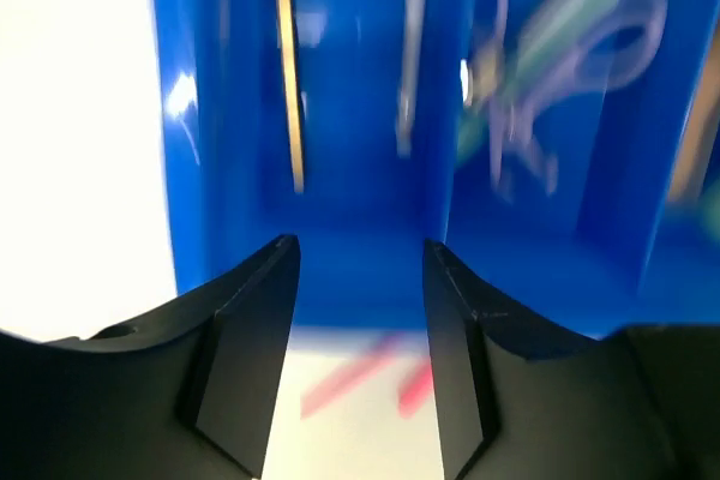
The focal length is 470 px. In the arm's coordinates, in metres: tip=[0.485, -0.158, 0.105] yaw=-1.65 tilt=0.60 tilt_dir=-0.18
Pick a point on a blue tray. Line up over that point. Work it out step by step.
Blue tray: at (591, 255)
Going straight down, the gripper lands at: (352, 181)
Error right in the picture ≈ 0.114 m
Error up in the picture ≈ -0.031 m
Picture right, in the arm's axes = (cos(yaw), sin(yaw)) = (cos(-1.65), sin(-1.65)) = (-0.079, -0.997)
Picture up, in the arm's axes = (-sin(yaw), cos(yaw)) = (0.997, -0.079)
Move = error right × picture right + error up × picture up = 0.114 × (-0.079, -0.997) + (-0.031) × (0.997, -0.079) = (-0.040, -0.111) m
Goal = tip + move = (0.485, -0.158) + (-0.040, -0.111) = (0.445, -0.269) m
Length of the move = √((-0.040)² + (-0.111)²) = 0.118 m
Lined up to begin with (within 0.02 m)? 0.118 ≥ 0.02, so no
